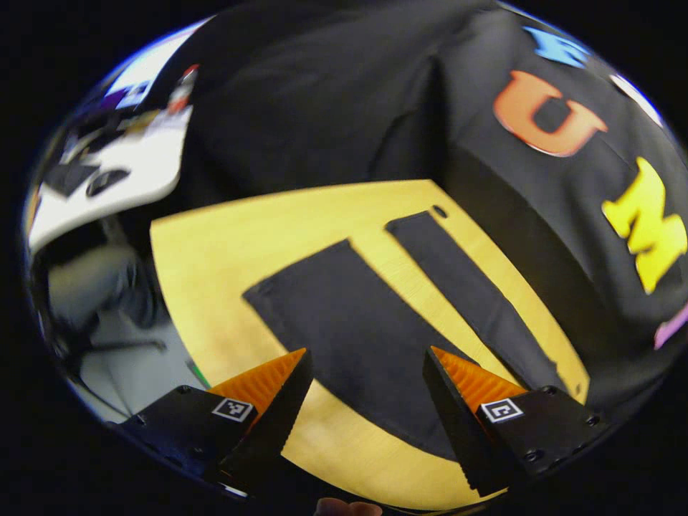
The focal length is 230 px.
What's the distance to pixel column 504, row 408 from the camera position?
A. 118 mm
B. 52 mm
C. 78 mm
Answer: B. 52 mm
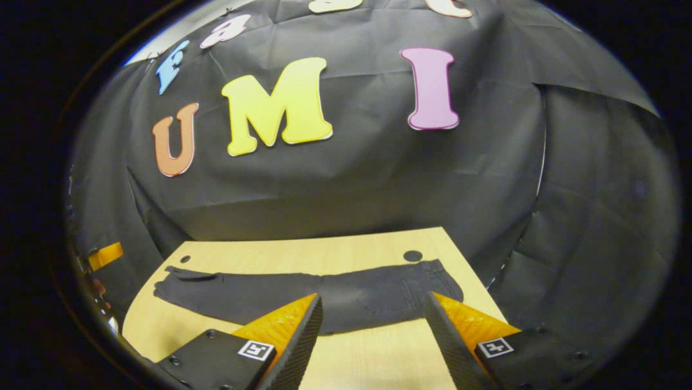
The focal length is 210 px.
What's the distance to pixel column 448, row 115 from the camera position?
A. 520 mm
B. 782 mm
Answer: A. 520 mm
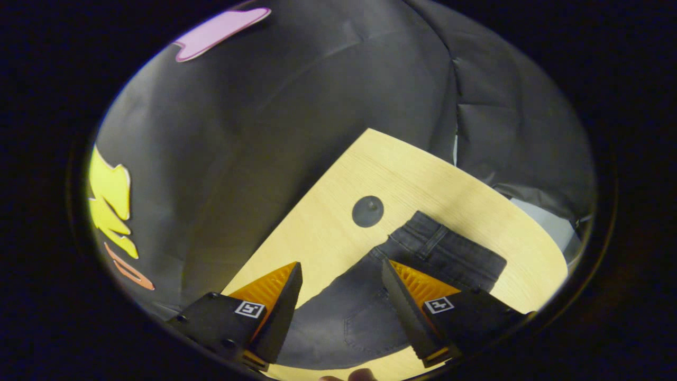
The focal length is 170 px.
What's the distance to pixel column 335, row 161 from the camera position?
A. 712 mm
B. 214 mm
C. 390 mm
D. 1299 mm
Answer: C. 390 mm
